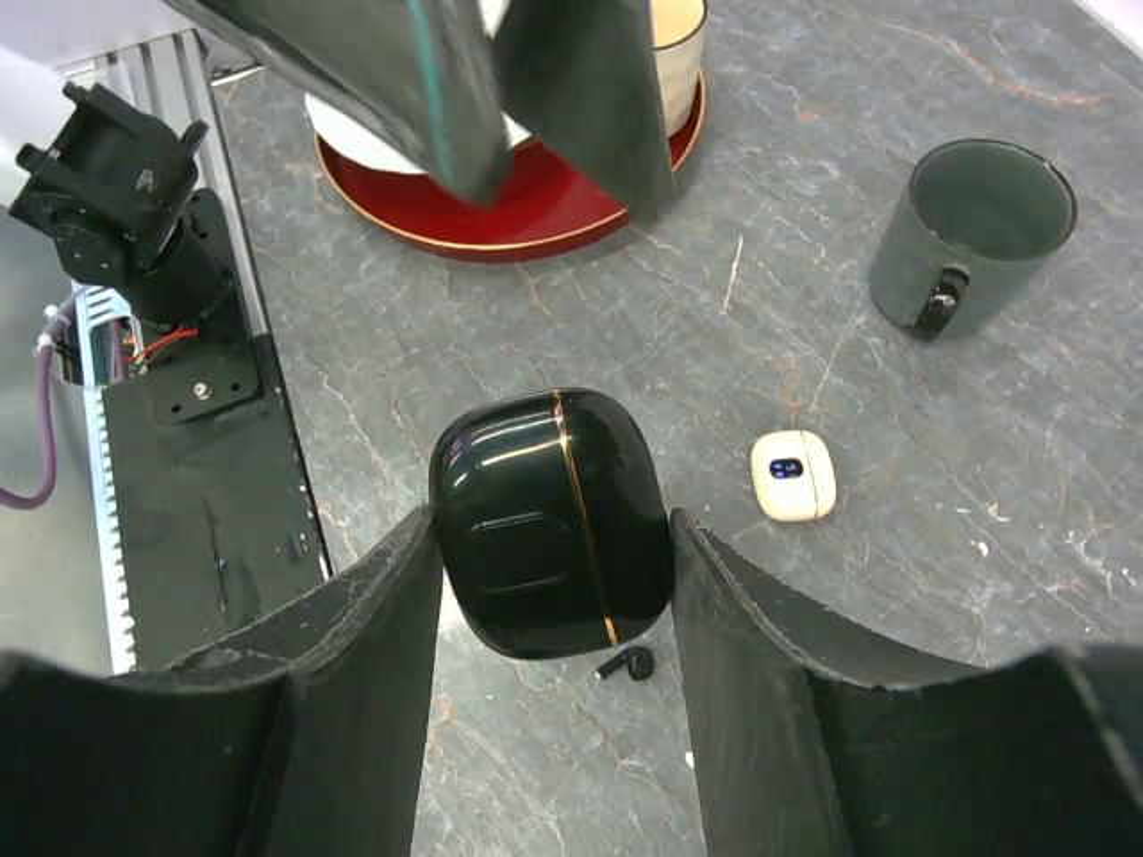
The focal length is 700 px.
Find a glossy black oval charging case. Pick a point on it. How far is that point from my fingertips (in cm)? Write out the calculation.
Where the fingertips would meet: pixel (559, 527), depth ≈ 14.9 cm
Glossy black oval charging case: pixel (549, 516), depth ≈ 12.7 cm
Forward = object depth - fingertip depth = 12.7 - 14.9 = -2.2 cm
Right of the fingertips ≈ -0.2 cm
Down from the fingertips ≈ -0.5 cm
Total distance = √(forward² + right² + down²) = √((-2.2)² + (-0.2)² + (-0.5)²) = 2.3 cm
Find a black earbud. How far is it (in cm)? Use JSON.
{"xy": [640, 661], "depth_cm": 36.9}
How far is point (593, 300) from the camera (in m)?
0.480
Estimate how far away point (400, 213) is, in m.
0.505
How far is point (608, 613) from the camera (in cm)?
13.1
